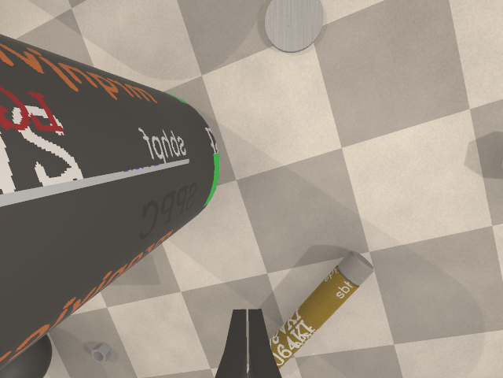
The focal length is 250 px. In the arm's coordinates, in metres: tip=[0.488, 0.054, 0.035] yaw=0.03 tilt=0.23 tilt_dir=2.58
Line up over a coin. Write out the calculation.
Coin: pixel (293, 24)
Spot straight below the gripper: (259, 277)
Error right in the image: about 0.014 m
Error up in the image: about 0.117 m
Image right, in the arm's axes = (cos(yaw), sin(yaw)) = (cos(0.03), sin(0.03)) = (1.000, 0.030)
Image up, in the arm's axes = (-sin(yaw), cos(yaw)) = (-0.030, 1.000)
Move = error right * image right + error up * image up = 0.014 * (1.000, 0.030) + 0.117 * (-0.030, 1.000) = (0.010, 0.117) m
Target = tip + move = (0.488, 0.054) + (0.010, 0.117) = (0.498, 0.171) m
Length of the move = sqrt(0.010^2 + 0.117^2) = 0.117 m
Already lined up (within 0.02 m)? 0.117 >= 0.02, so no
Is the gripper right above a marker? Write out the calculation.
Marker: pixel (320, 306)
Spot straight below the gripper: (259, 277)
Error right in the image: about 0.029 m
Error up in the image: about -0.005 m
Image right, in the arm's axes = (cos(yaw), sin(yaw)) = (cos(0.03), sin(0.03)) = (1.000, 0.030)
Image up, in the arm's axes = (-sin(yaw), cos(yaw)) = (-0.030, 1.000)
Move = error right * image right + error up * image up = 0.029 * (1.000, 0.030) + (-0.005) * (-0.030, 1.000) = (0.029, -0.004) m
Target = tip + move = (0.488, 0.054) + (0.029, -0.004) = (0.517, 0.050) m
Length of the move = sqrt(0.029^2 + (-0.004)^2) = 0.029 m
Lined up (within 0.02 m)? 0.029 >= 0.02, so no
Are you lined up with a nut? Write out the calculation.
Nut: pixel (100, 353)
Spot straight below the gripper: (259, 277)
Error right in the image: about -0.101 m
Error up in the image: about -0.061 m
Image right, in the arm's axes = (cos(yaw), sin(yaw)) = (cos(0.03), sin(0.03)) = (1.000, 0.030)
Image up, in the arm's axes = (-sin(yaw), cos(yaw)) = (-0.030, 1.000)
Move = error right * image right + error up * image up = -0.101 * (1.000, 0.030) + (-0.061) * (-0.030, 1.000) = (-0.099, -0.064) m
Target = tip + move = (0.488, 0.054) + (-0.099, -0.064) = (0.389, -0.010) m
Length of the move = sqrt((-0.099)^2 + (-0.064)^2) = 0.118 m
Lined up (within 0.02 m)? 0.118 >= 0.02, so no
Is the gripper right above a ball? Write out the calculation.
Ball: pixel (31, 361)
Spot straight below the gripper: (259, 277)
Error right in the image: about -0.125 m
Error up in the image: about -0.050 m
Image right, in the arm's axes = (cos(yaw), sin(yaw)) = (cos(0.03), sin(0.03)) = (1.000, 0.030)
Image up, in the arm's axes = (-sin(yaw), cos(yaw)) = (-0.030, 1.000)
Move = error right * image right + error up * image up = -0.125 * (1.000, 0.030) + (-0.050) * (-0.030, 1.000) = (-0.123, -0.054) m
Target = tip + move = (0.488, 0.054) + (-0.123, -0.054) = (0.365, 0.000) m
Length of the move = sqrt((-0.123)^2 + (-0.054)^2) = 0.134 m
Lined up (within 0.02 m)? 0.134 >= 0.02, so no
